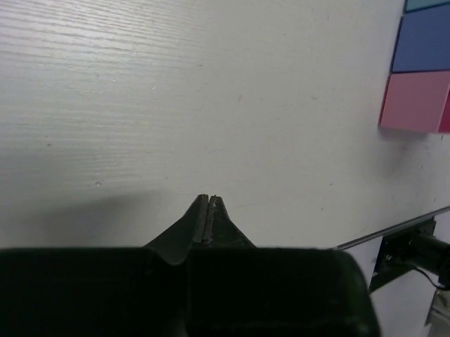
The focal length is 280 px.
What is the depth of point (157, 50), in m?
0.208
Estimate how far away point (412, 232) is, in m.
0.521
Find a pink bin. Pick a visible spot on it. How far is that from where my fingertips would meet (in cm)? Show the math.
Where the fingertips would meet: pixel (209, 202), depth ~ 14.9 cm
Pink bin: pixel (418, 96), depth ~ 34.4 cm
Ahead = object depth - fingertip depth = 34.4 - 14.9 = 19.5 cm
Right of the fingertips ~ 25.6 cm
Down from the fingertips ~ -11.1 cm
Straight-line distance = sqrt(ahead**2 + right**2 + down**2) = sqrt(19.5**2 + 25.6**2 + (-11.1)**2) = 34.0 cm
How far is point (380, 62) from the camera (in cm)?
35.6
